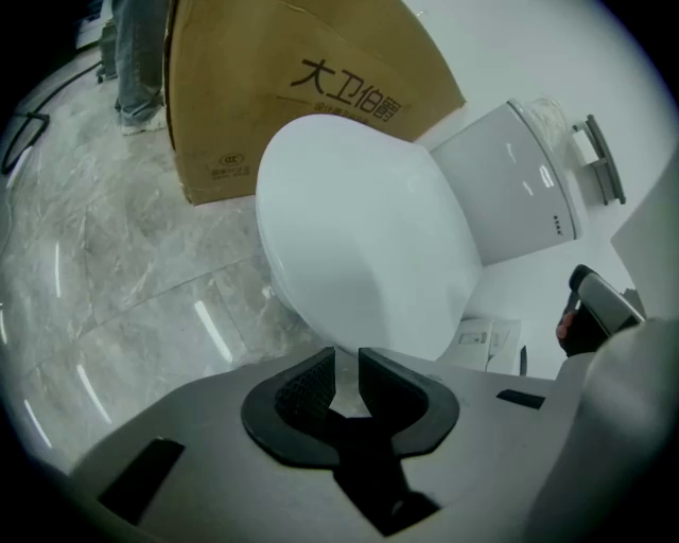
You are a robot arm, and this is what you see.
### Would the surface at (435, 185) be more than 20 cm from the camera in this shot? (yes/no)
Yes.

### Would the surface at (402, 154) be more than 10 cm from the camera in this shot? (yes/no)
Yes.

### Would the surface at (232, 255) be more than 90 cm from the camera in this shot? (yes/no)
No.

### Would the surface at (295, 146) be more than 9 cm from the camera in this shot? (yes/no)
Yes.

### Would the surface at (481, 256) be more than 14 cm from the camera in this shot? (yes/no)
Yes.

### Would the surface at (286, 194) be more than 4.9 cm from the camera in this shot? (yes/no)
Yes.

